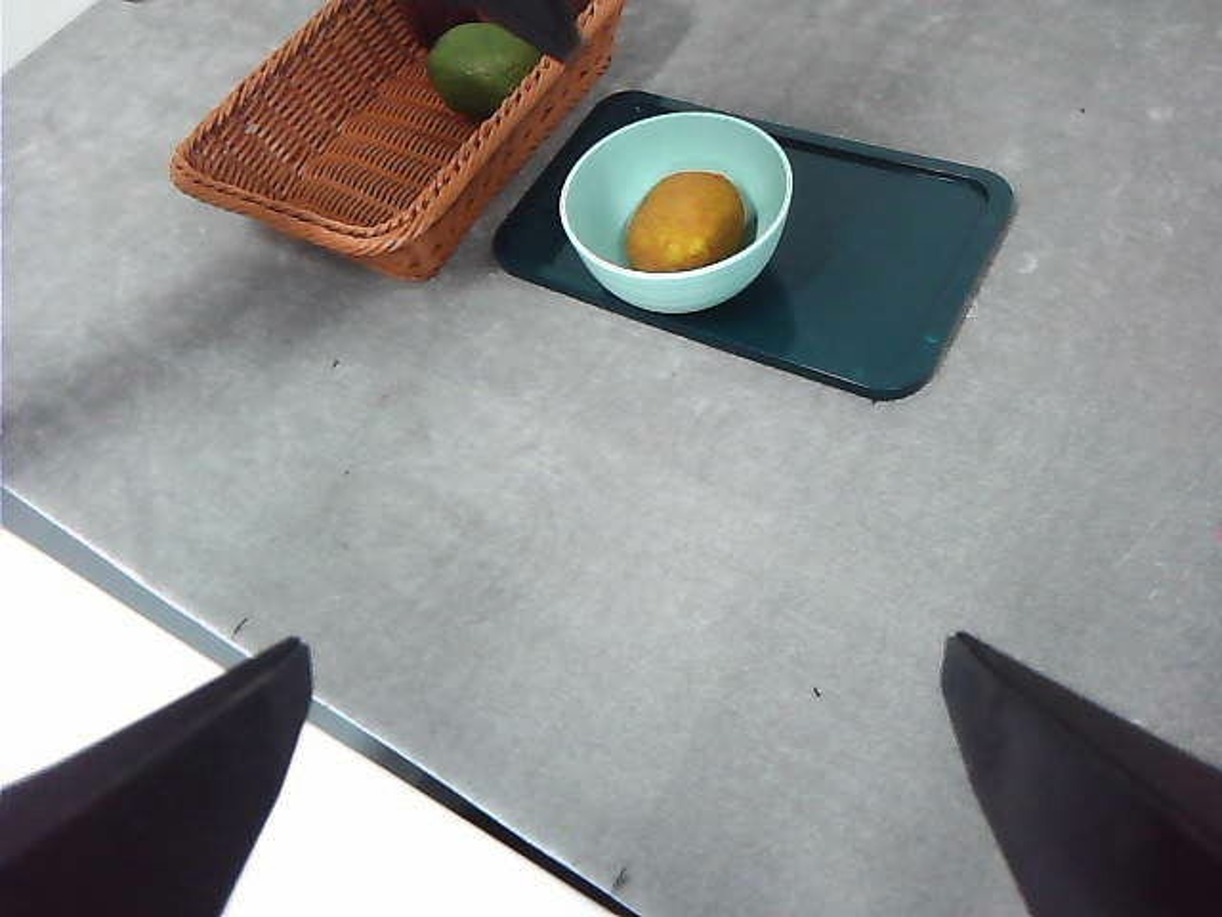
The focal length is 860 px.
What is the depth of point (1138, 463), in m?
0.388
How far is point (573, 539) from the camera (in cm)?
41.3
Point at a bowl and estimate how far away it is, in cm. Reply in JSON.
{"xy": [608, 182], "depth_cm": 47.1}
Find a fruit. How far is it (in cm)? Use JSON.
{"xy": [690, 224], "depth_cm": 44.1}
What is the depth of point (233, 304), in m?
0.532
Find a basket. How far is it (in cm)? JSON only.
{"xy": [337, 144], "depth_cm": 58.5}
